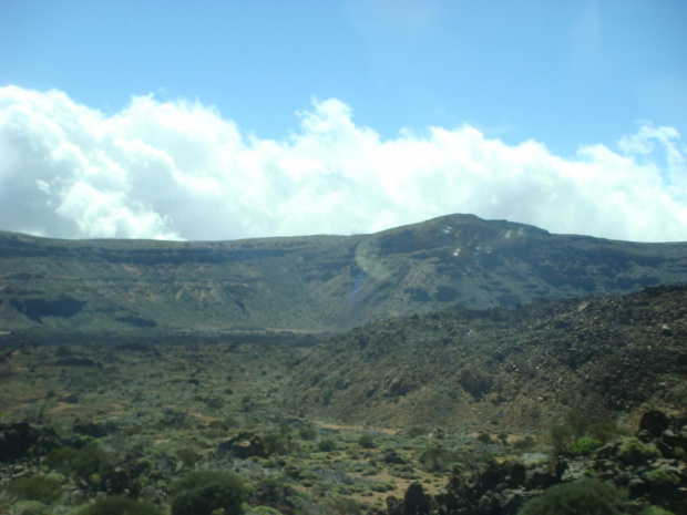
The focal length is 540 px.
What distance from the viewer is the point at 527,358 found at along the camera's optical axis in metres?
38.5

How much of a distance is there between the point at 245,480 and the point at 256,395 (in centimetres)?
3309

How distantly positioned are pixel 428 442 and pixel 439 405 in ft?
27.1

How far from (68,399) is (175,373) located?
2008cm

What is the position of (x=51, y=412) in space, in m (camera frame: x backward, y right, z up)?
(-38.09, -20.48, -10.88)

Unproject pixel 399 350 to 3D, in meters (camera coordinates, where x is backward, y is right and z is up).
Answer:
(-50.19, 5.17, -8.60)

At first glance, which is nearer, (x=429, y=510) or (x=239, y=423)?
(x=429, y=510)

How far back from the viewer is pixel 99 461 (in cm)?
1842

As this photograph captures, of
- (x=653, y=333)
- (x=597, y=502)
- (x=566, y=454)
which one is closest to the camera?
(x=597, y=502)

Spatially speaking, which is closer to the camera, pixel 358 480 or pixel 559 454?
pixel 559 454

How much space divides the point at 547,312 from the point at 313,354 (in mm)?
28902

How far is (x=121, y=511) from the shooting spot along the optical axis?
1302 cm

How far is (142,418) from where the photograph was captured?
36.9 meters

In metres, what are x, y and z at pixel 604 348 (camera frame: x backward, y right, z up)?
(-33.94, 16.30, -5.68)

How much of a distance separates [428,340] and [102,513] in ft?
131

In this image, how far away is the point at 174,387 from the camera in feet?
181

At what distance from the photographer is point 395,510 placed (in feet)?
56.3

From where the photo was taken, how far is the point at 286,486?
18.9 meters

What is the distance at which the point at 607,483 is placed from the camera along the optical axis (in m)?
12.0

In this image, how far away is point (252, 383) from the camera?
6050 centimetres

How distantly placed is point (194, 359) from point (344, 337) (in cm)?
2297

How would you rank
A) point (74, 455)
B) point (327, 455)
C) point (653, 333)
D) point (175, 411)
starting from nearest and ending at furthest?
point (74, 455) < point (327, 455) < point (653, 333) < point (175, 411)

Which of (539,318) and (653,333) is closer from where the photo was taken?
(653,333)
